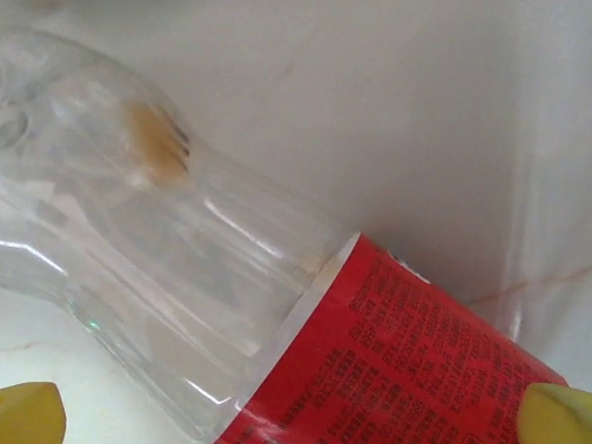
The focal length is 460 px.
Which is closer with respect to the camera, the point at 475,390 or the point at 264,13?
the point at 475,390

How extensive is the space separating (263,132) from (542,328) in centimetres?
10.5

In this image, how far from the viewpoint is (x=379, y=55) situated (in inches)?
5.17

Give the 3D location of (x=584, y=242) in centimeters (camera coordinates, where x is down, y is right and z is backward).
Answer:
(0.6, 8.1, -13.1)

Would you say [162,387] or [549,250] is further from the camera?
[162,387]

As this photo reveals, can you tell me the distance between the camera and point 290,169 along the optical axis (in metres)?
0.148

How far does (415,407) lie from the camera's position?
0.091m

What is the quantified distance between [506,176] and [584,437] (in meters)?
0.075

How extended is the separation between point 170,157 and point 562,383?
13.1 centimetres

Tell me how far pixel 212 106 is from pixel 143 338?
0.101 m

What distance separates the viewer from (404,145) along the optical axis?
0.136 meters

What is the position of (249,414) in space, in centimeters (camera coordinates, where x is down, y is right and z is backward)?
(3.8, -0.9, -9.0)

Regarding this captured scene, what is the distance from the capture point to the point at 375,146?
139mm

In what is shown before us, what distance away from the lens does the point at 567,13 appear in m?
0.116

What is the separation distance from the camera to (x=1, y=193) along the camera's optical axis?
7.12 inches

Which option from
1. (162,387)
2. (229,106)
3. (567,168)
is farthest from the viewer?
(162,387)

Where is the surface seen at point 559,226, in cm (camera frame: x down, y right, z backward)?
(0.1, 7.4, -13.1)

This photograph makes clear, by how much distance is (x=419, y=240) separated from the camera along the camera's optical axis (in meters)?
0.143

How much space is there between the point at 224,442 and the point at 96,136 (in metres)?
0.115

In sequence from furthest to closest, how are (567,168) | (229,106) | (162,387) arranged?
(162,387)
(229,106)
(567,168)

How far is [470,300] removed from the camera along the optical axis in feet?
0.474

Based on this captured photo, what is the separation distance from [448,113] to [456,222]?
0.032 meters
